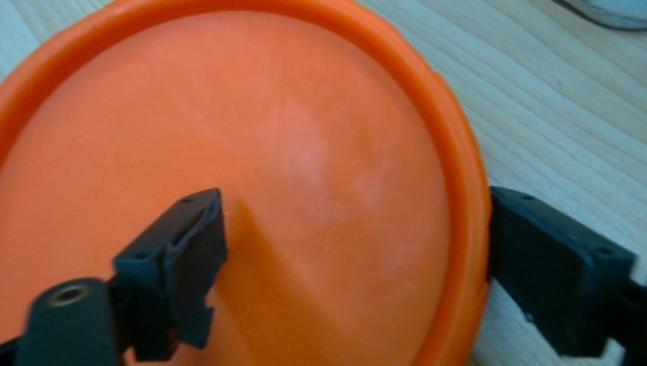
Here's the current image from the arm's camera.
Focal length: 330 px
How much distance separates the camera from the plate at [305, 153]? Give it in centimetres. Spell it out. -> ten centimetres
